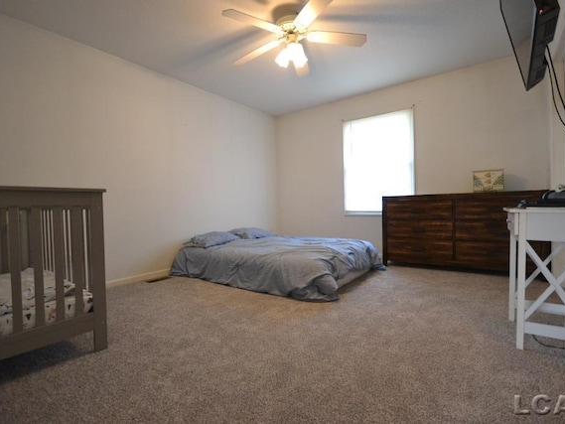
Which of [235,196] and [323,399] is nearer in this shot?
[323,399]

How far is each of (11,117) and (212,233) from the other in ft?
7.12

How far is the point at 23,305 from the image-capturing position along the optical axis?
4.60 ft

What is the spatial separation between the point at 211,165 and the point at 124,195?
1262 millimetres

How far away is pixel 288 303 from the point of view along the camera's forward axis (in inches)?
91.0

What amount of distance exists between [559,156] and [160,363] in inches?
144

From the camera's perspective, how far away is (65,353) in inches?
60.8

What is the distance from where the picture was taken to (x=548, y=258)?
1705mm

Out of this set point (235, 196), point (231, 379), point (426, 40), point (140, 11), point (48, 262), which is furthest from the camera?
point (235, 196)

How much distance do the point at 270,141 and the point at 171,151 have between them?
200 cm

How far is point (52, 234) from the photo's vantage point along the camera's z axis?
161cm

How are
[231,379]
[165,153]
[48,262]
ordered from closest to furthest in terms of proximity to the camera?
[231,379] → [48,262] → [165,153]

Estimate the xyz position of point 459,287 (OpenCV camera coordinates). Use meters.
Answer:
(1.67, 0.71, 2.62)

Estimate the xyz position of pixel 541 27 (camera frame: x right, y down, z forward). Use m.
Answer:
(1.23, -0.88, 1.31)

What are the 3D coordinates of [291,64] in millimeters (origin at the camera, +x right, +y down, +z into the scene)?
(103, -1710, 3220)

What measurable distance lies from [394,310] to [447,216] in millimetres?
1676

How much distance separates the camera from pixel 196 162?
3772mm

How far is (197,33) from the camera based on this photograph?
2625mm

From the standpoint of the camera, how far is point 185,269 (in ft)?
11.0

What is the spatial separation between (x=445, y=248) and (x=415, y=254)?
0.33 metres

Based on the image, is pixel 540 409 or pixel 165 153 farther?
pixel 165 153

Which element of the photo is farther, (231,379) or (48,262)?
(48,262)

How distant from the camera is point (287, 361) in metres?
1.42
